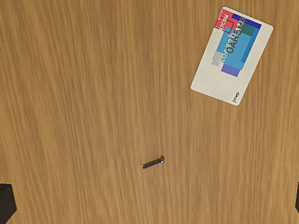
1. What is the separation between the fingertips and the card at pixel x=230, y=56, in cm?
20.4
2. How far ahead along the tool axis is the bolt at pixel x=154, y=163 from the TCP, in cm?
19.0
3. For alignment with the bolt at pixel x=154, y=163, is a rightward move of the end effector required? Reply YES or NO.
NO.
